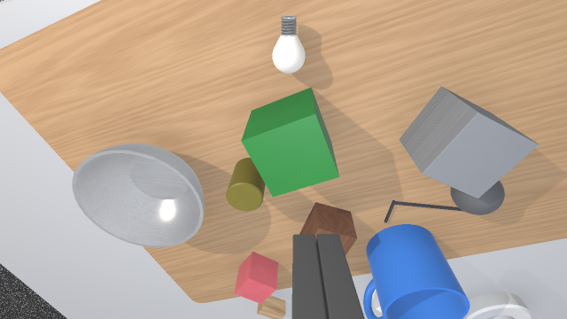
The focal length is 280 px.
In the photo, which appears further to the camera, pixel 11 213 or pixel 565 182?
pixel 11 213

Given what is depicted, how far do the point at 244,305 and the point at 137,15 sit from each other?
40.2 centimetres

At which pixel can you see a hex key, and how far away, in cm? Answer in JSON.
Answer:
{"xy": [417, 205], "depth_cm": 30.0}

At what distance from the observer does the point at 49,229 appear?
34.8 cm

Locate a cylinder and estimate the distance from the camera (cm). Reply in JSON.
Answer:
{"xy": [245, 186], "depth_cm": 24.3}

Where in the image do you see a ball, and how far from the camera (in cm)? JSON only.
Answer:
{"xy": [481, 204], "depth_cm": 24.8}

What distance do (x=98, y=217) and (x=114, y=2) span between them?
195mm

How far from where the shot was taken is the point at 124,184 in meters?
0.290

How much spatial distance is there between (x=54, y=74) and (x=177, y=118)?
0.108 meters

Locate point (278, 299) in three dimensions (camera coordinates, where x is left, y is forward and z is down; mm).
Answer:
(7, 411, 208)

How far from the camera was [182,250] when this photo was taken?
0.360 metres

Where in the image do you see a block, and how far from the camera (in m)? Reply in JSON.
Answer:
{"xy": [331, 224], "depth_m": 0.285}

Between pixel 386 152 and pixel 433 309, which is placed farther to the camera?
pixel 433 309

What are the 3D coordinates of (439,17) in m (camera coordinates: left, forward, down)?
(-0.117, 0.206, -0.106)

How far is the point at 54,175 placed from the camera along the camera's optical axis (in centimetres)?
30.1

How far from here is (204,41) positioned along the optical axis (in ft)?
0.724

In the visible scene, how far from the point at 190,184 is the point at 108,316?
38.8 centimetres

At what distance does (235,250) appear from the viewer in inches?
14.03

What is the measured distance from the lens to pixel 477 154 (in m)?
0.203

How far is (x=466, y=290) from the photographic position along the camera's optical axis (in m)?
0.386

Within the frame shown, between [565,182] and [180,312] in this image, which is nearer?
[565,182]

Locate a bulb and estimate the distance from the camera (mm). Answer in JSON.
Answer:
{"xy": [288, 48], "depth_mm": 200}

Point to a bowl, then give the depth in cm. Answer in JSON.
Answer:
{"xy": [140, 195], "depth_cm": 30.1}
